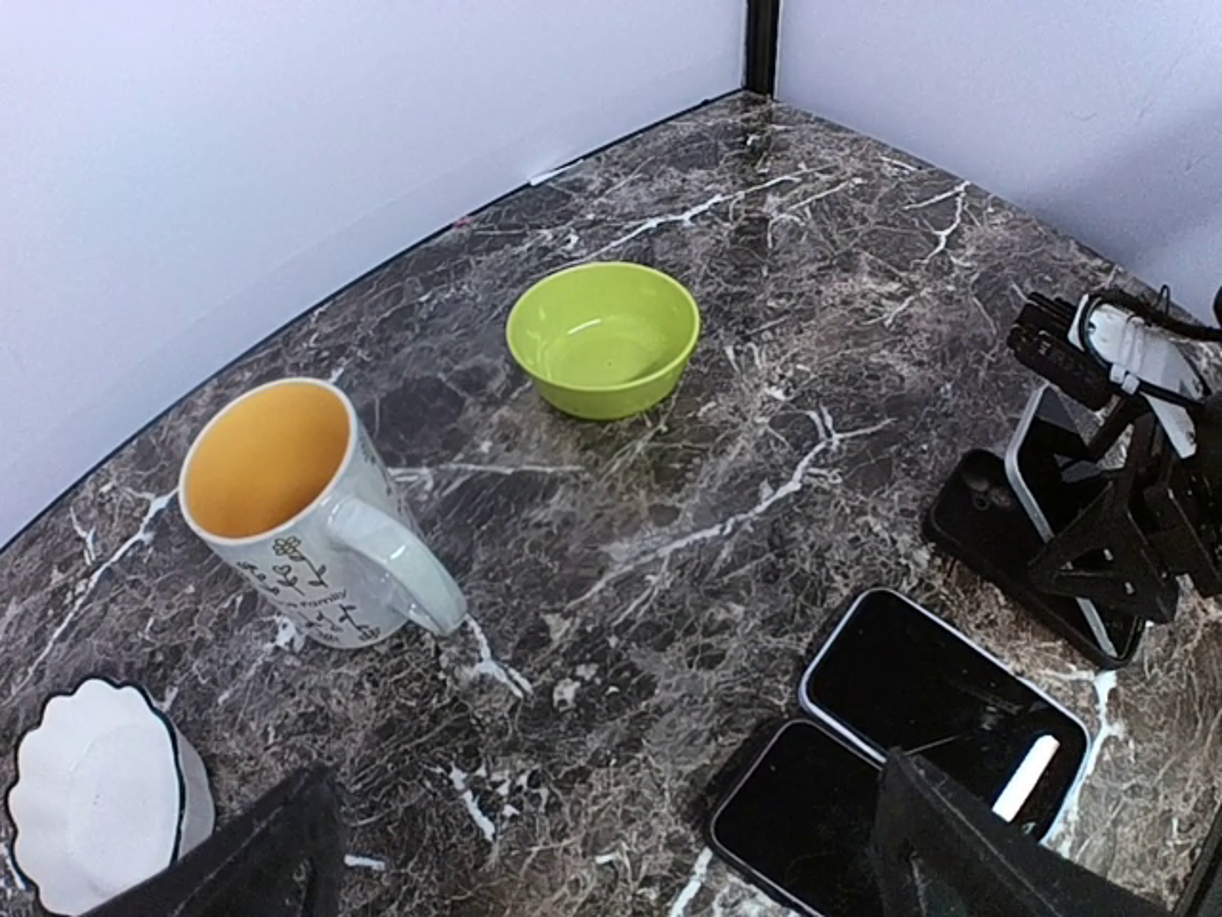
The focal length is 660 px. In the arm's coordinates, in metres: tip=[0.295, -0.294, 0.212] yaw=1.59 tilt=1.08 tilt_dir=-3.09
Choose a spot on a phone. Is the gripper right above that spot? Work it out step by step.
Phone: pixel (898, 679)
Going straight down, the gripper lands at: (635, 865)
Error right in the picture ≈ 0.127 m
Error up in the picture ≈ 0.074 m
Picture right, in the arm's axes = (cos(yaw), sin(yaw)) = (cos(1.59), sin(1.59)) = (-0.019, 1.000)
Picture up, in the arm's axes = (-sin(yaw), cos(yaw)) = (-1.000, -0.019)
Move = error right × picture right + error up × picture up = 0.127 × (-0.019, 1.000) + 0.074 × (-1.000, -0.019) = (-0.076, 0.126) m
New position = tip + move = (0.295, -0.294) + (-0.076, 0.126) = (0.219, -0.168) m
Length of the move = √((-0.076)² + 0.126²) = 0.147 m
Lined up (within 0.02 m)? 0.147 ≥ 0.02, so no
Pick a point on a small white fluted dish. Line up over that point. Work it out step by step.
Small white fluted dish: pixel (107, 797)
Going straight down, the gripper lands at: (635, 865)
Error right in the picture ≈ -0.290 m
Error up in the picture ≈ 0.000 m
Picture right, in the arm's axes = (cos(yaw), sin(yaw)) = (cos(1.59), sin(1.59)) = (-0.019, 1.000)
Picture up, in the arm's axes = (-sin(yaw), cos(yaw)) = (-1.000, -0.019)
Move = error right × picture right + error up × picture up = -0.290 × (-0.019, 1.000) + 0.000 × (-1.000, -0.019) = (0.006, -0.290) m
New position = tip + move = (0.295, -0.294) + (0.006, -0.290) = (0.301, -0.584) m
Length of the move = √(0.006² + (-0.290)²) = 0.290 m
Lined up before moving (within 0.02 m)? 0.290 ≥ 0.02, so no
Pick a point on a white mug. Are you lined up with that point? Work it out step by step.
White mug: pixel (287, 488)
Going straight down, the gripper lands at: (635, 865)
Error right in the picture ≈ -0.167 m
Error up in the picture ≈ 0.163 m
Picture right, in the arm's axes = (cos(yaw), sin(yaw)) = (cos(1.59), sin(1.59)) = (-0.019, 1.000)
Picture up, in the arm's axes = (-sin(yaw), cos(yaw)) = (-1.000, -0.019)
Move = error right × picture right + error up × picture up = -0.167 × (-0.019, 1.000) + 0.163 × (-1.000, -0.019) = (-0.160, -0.170) m
New position = tip + move = (0.295, -0.294) + (-0.160, -0.170) = (0.135, -0.464) m
Length of the move = √((-0.160)² + (-0.170)²) = 0.233 m
Lined up (within 0.02 m)? 0.233 ≥ 0.02, so no
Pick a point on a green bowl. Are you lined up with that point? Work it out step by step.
Green bowl: pixel (604, 333)
Going straight down, the gripper lands at: (635, 865)
Error right in the picture ≈ -0.009 m
Error up in the picture ≈ 0.312 m
Picture right, in the arm's axes = (cos(yaw), sin(yaw)) = (cos(1.59), sin(1.59)) = (-0.019, 1.000)
Picture up, in the arm's axes = (-sin(yaw), cos(yaw)) = (-1.000, -0.019)
Move = error right × picture right + error up × picture up = -0.009 × (-0.019, 1.000) + 0.312 × (-1.000, -0.019) = (-0.312, -0.015) m
New position = tip + move = (0.295, -0.294) + (-0.312, -0.015) = (-0.017, -0.309) m
Length of the move = √((-0.312)² + (-0.015)²) = 0.312 m
Lined up (within 0.02 m)? 0.312 ≥ 0.02, so no
